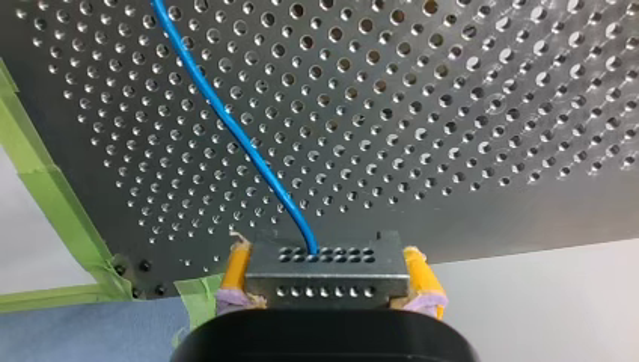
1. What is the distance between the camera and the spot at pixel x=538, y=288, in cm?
37.8
